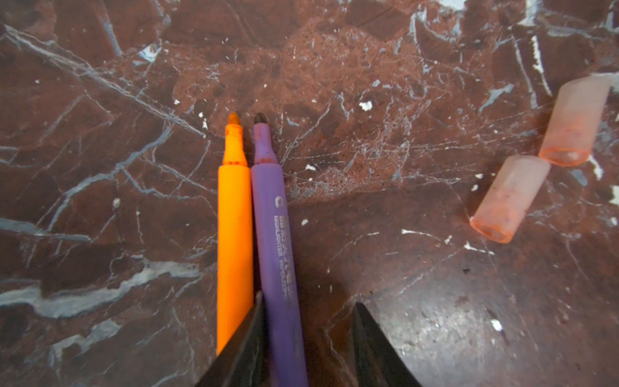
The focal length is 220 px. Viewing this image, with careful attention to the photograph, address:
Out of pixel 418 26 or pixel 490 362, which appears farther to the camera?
pixel 418 26

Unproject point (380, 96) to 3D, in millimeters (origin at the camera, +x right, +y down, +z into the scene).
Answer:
(38, -47, 114)

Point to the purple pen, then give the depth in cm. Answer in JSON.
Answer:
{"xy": [271, 207], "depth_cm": 9.6}

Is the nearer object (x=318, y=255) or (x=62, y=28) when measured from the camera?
(x=318, y=255)

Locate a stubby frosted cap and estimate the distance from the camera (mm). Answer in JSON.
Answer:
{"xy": [508, 197], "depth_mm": 93}

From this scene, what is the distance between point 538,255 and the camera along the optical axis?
0.102 metres

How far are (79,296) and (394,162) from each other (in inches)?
6.66

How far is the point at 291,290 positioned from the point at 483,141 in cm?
11.5

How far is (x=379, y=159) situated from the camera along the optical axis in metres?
0.110

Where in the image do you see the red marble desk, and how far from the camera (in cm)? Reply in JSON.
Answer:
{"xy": [100, 100], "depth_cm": 12.0}

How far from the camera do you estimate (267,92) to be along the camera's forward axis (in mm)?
117

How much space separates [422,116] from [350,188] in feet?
0.168

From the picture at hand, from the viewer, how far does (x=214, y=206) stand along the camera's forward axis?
0.111 meters

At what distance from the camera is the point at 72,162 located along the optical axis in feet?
0.382

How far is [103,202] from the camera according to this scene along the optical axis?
113 millimetres

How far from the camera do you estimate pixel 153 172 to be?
0.374 feet

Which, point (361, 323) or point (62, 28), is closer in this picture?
point (361, 323)

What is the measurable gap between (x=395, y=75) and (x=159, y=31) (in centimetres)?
13.5

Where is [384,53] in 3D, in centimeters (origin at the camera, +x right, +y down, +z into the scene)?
(4.1, -7.0, 11.7)

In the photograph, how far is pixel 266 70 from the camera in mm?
118
